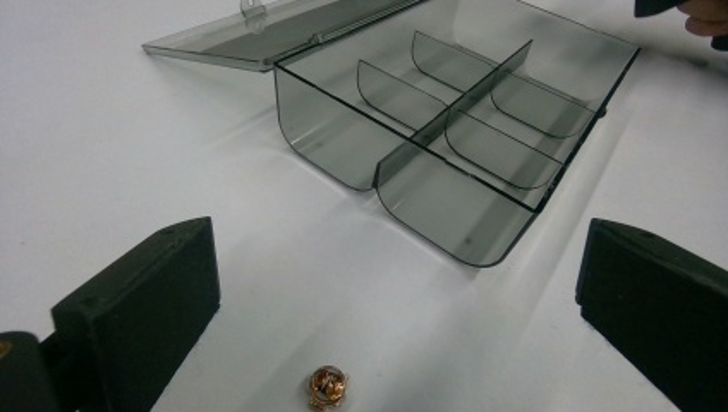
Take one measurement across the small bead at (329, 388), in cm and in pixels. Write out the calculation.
Real span ≈ 1.2 cm
Edge pixels: (308, 388), (345, 388)
Span in pixels = 345 − 308 = 37 px
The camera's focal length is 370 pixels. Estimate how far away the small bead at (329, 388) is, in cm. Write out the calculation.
Depth = focal length × real span / span in pixels = 370 × 1.2 / 37 = 12.0 cm
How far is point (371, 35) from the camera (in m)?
0.205
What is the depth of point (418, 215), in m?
0.159
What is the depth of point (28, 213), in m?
0.152
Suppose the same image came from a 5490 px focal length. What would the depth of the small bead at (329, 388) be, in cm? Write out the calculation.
Depth = focal length × real span / span in pixels = 5490 × 1.2 / 37 = 178.1 cm
